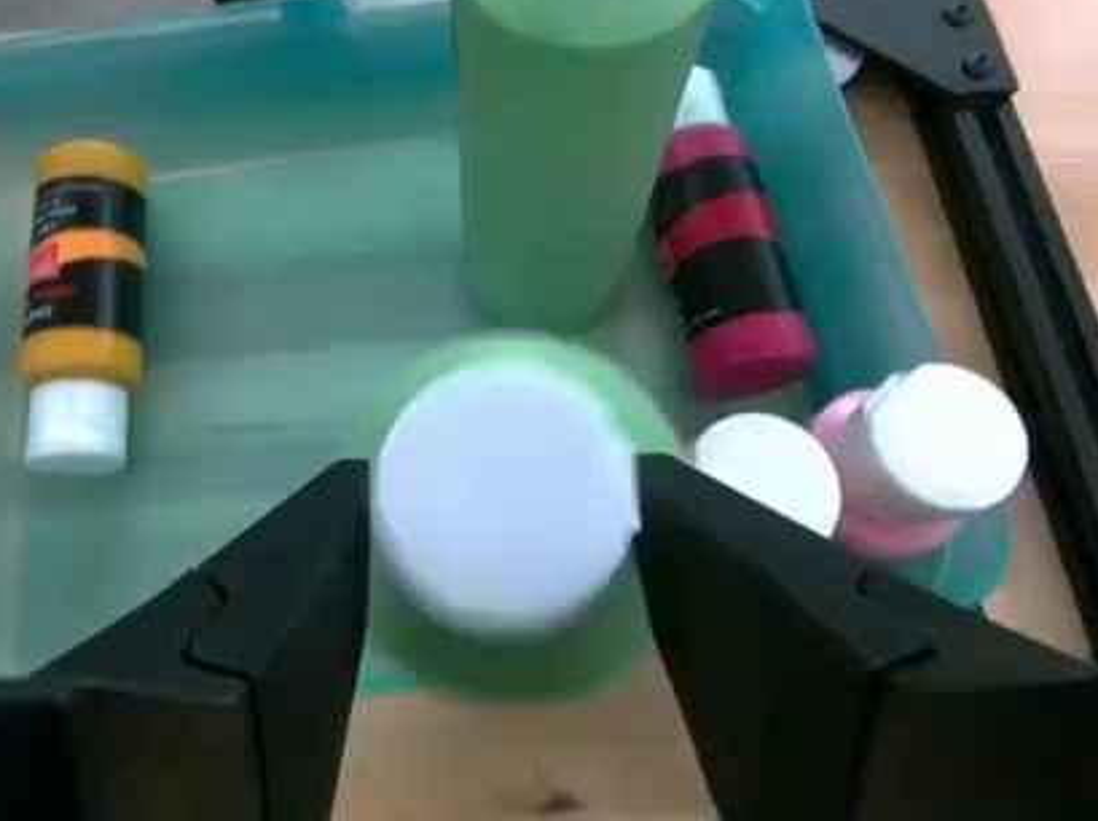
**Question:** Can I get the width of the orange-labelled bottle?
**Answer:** The true width of the orange-labelled bottle is 34 millimeters.

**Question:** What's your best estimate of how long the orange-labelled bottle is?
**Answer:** The longest visible dimension of the orange-labelled bottle is 106 millimeters.

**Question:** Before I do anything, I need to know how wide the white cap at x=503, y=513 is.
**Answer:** Side to side, the width of the white cap at x=503, y=513 is about 29 millimeters.

